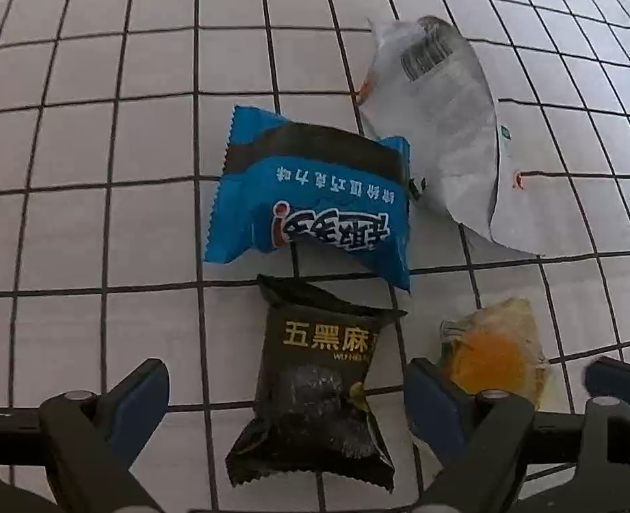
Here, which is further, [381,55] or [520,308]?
[381,55]

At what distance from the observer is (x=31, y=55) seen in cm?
22.0

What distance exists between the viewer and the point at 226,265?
0.20 meters

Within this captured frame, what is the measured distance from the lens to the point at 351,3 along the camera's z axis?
0.27m

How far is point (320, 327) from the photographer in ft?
0.51

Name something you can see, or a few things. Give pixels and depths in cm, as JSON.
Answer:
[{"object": "gridded table", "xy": [54, 77], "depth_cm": 21.7}, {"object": "black snack packet", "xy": [317, 392], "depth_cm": 15.0}, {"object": "blue packet", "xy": [310, 201], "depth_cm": 17.0}, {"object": "checked tabletop", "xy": [20, 64], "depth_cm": 21.7}]

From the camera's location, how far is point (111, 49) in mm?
228

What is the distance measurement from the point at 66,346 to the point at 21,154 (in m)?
0.09

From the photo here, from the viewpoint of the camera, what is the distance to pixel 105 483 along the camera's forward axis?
0.07m

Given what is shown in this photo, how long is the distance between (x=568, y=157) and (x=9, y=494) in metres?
0.28

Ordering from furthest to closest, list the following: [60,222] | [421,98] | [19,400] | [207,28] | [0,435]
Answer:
1. [207,28]
2. [421,98]
3. [60,222]
4. [19,400]
5. [0,435]

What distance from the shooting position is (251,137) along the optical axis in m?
0.19

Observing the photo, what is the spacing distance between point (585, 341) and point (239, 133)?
0.18 meters

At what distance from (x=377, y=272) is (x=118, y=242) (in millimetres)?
101

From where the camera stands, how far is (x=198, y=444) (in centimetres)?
16.8

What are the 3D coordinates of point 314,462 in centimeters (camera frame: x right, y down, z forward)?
(0.0, 6.0, 14.2)

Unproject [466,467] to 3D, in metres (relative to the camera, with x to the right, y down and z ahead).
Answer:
(0.023, 0.032, 0.072)

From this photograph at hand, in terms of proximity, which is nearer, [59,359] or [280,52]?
[59,359]
